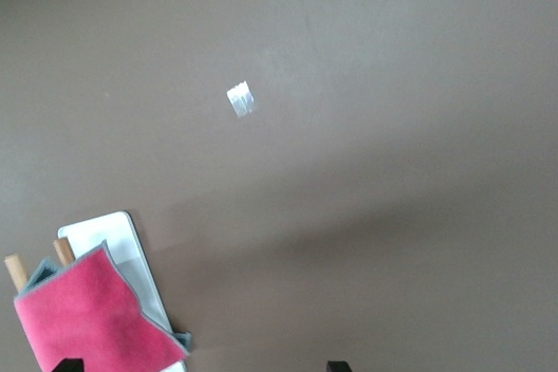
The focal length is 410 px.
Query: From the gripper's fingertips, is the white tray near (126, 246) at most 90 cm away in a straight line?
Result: Yes.
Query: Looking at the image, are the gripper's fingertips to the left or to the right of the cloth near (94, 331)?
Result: Right.
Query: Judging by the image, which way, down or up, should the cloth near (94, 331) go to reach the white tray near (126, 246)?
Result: Up.
